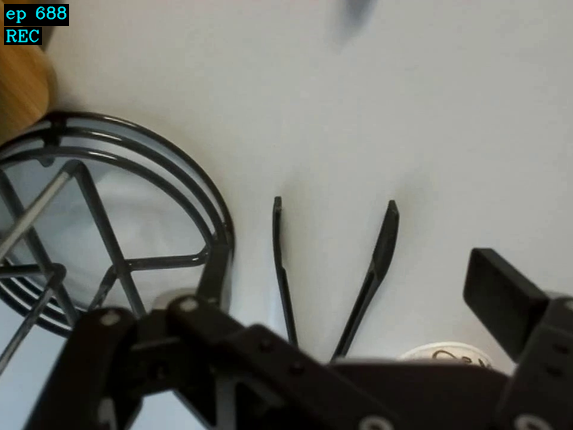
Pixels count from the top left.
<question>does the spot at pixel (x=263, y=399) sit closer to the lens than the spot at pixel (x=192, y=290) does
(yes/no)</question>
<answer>Yes.</answer>
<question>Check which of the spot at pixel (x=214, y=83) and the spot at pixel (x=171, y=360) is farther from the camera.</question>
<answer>The spot at pixel (x=214, y=83).</answer>
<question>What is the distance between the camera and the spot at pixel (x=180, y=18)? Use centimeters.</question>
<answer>~21.9 centimetres.</answer>
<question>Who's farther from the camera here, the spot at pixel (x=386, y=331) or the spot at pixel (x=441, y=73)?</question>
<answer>The spot at pixel (x=386, y=331).</answer>
